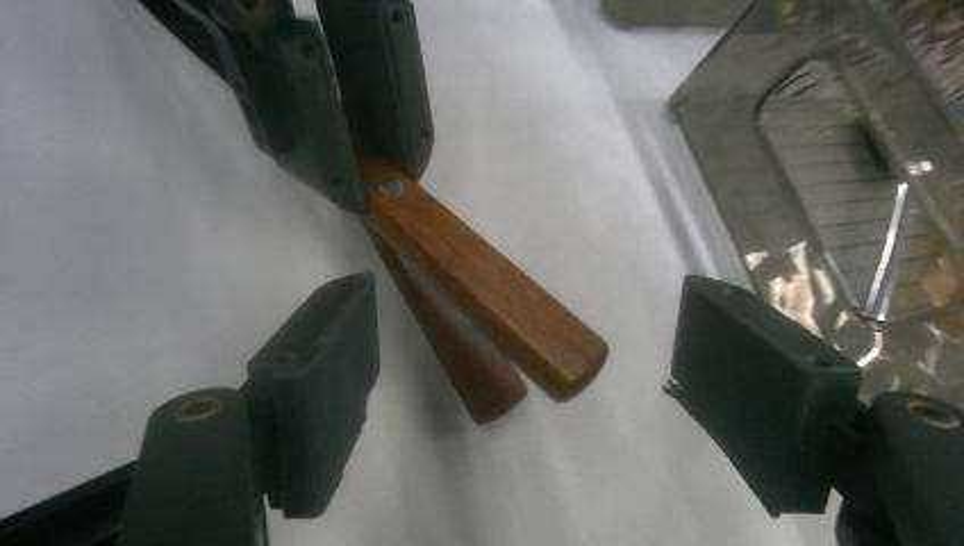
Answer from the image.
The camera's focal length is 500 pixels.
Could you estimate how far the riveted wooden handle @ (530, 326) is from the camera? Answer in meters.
~0.102 m.
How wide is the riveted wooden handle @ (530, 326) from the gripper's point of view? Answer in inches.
~0.6 in.
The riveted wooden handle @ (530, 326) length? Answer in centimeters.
~6.7 cm.
